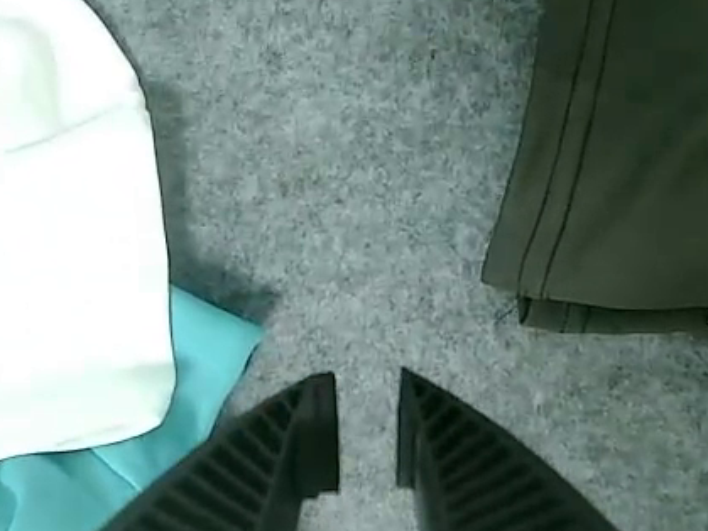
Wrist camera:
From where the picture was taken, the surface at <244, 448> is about 4.4 inches away.
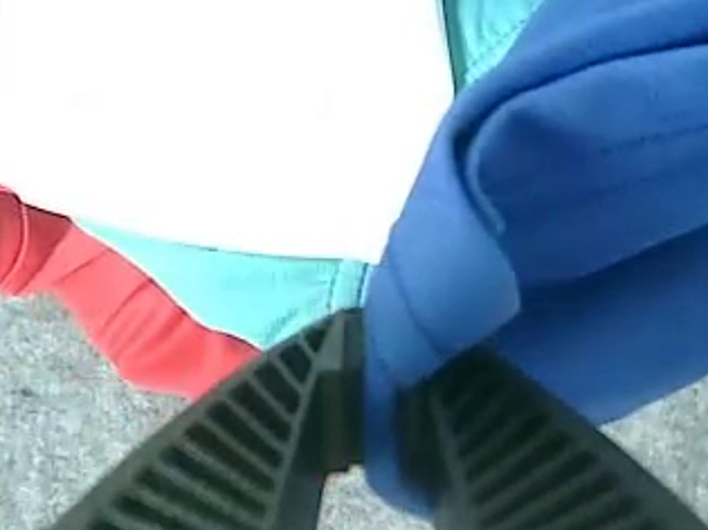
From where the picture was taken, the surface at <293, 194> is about 10.7 inches away.
